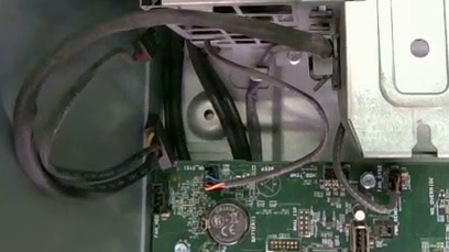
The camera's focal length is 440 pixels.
If the metal bracket were knocked directly away from the coin battery located at (228, 220), would it slide toward the left or right edge of the picture?

right

Dragging a cursor across the photo from the left edge to the right edge, which would it pass first, the coin battery located at (228, 220) or the metal bracket?

the coin battery

If you slide a card upward over the picture from the bottom, which of the coin battery located at (228, 220) or the metal bracket disappears later?

the metal bracket

Using a heat-style depth colormap where near is light and far is dark, would the metal bracket or the coin battery located at (228, 220) be the lighter patch? Answer the metal bracket or the coin battery located at (228, 220).

the metal bracket

After turning the picture upside down, would the coin battery located at (228, 220) end up nearer the top edge than the metal bracket?

yes

Would the camera flash's light be weaker by the time it reached the metal bracket than at the coin battery located at (228, 220)?

no

